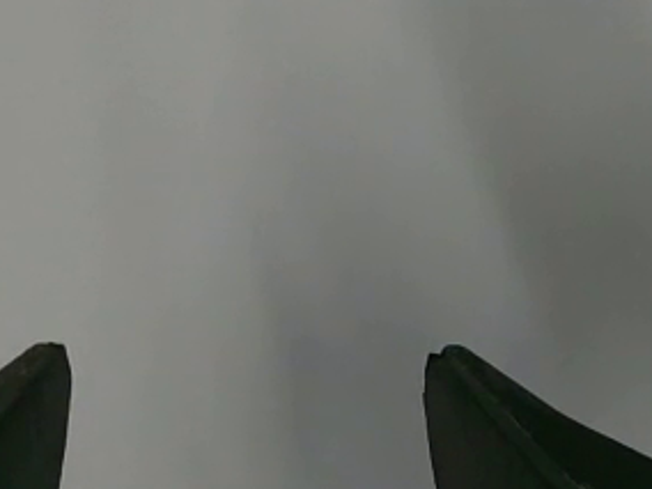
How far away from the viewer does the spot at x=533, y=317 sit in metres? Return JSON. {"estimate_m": 0.252}
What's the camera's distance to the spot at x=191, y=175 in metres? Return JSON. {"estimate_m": 0.295}
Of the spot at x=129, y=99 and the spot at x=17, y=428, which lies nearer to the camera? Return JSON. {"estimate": "spot at x=17, y=428"}
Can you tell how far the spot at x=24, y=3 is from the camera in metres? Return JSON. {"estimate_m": 0.333}
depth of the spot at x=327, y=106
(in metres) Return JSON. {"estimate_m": 0.283}
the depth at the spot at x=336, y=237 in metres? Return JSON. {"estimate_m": 0.275}
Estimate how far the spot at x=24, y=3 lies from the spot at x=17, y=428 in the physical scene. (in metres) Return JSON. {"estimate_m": 0.258}
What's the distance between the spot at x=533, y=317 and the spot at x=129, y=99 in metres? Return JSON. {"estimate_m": 0.154}
